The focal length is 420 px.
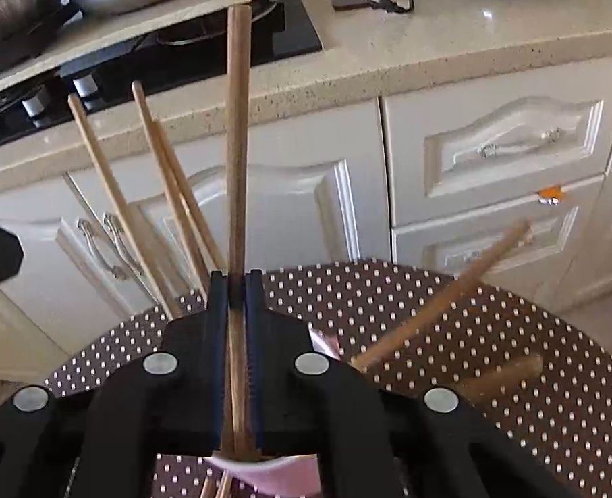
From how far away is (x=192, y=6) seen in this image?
0.439 metres

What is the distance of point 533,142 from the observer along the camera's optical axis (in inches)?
19.55

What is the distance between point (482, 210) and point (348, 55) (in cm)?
30.9

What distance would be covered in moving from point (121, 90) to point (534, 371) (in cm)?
55.6

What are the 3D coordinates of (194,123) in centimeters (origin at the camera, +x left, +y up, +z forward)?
(11.8, 13.3, 41.9)

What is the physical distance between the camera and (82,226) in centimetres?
52.7

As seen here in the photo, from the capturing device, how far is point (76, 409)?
0.068m

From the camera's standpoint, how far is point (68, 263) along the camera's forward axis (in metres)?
0.592

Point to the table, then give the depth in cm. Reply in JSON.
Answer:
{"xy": [537, 370], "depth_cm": 24.9}

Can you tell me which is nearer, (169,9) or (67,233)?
(169,9)

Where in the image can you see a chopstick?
(237, 140)

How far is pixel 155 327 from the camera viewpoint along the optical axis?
0.343 m

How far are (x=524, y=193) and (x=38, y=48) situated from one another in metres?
0.774

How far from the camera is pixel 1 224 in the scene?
52.0 centimetres

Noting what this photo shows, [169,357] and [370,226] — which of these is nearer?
[169,357]

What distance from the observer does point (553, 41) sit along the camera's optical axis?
0.380 meters

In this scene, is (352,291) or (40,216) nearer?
(352,291)

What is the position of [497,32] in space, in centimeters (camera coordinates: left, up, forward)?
(-23.8, 23.8, 40.7)

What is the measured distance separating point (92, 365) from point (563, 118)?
0.621 meters
